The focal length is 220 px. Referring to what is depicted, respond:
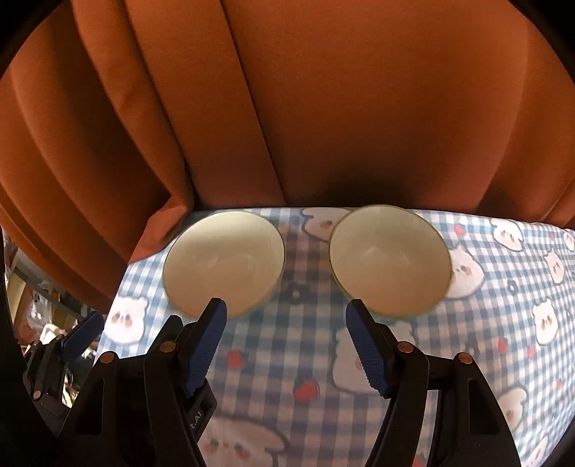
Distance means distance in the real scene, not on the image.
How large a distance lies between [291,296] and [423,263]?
0.153 metres

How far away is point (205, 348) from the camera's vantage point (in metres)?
0.083

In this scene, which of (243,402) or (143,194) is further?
(143,194)

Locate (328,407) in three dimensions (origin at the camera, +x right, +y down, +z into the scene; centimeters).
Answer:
(4.2, 15.8, 17.2)

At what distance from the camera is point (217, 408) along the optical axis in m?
0.178

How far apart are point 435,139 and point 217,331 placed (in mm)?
299

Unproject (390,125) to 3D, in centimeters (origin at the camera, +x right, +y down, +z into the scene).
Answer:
(11.9, -13.8, 20.5)

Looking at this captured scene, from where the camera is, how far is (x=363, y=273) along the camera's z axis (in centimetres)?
22.6

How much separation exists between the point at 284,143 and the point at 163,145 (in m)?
0.142

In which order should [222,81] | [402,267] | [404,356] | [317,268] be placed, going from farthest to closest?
[317,268] → [402,267] → [222,81] → [404,356]

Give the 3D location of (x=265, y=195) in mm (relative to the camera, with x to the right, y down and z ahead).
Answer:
(-30, -74, 317)

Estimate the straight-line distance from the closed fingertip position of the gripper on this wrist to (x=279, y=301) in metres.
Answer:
0.124

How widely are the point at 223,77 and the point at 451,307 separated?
1.180 feet

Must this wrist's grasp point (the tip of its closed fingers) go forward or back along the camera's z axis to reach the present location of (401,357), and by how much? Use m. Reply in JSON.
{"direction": "back", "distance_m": 0.066}

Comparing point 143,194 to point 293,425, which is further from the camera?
point 143,194

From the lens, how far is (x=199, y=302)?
0.208 m

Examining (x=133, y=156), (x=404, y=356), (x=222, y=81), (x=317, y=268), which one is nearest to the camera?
(x=404, y=356)

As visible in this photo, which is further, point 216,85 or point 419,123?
point 419,123

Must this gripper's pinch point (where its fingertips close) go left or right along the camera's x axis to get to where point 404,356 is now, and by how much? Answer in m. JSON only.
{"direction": "right", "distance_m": 0.042}

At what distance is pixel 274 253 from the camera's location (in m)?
0.211

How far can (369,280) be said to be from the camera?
8.76 inches

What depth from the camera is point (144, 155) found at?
0.658ft

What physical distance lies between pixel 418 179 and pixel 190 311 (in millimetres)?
327

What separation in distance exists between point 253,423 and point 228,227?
214 mm

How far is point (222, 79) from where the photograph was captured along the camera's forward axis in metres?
0.162

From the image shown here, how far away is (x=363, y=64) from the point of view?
150 millimetres

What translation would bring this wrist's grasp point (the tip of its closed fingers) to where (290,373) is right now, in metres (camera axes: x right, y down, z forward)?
(0.003, 0.093, 0.070)
